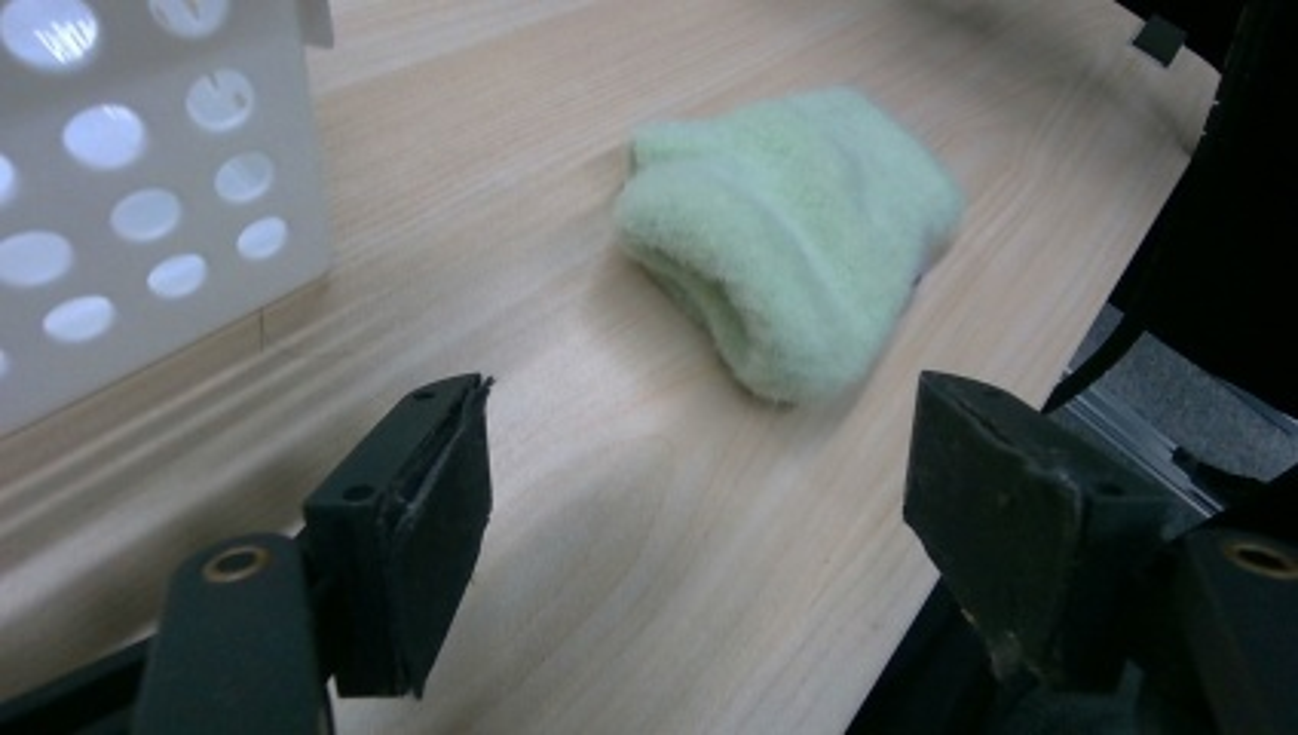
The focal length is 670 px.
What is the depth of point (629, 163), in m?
0.19
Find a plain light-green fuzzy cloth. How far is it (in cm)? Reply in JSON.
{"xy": [794, 243], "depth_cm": 15.1}
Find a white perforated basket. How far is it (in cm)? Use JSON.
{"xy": [157, 200], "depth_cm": 9.8}
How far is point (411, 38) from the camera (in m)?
0.19
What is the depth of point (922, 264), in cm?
18.7
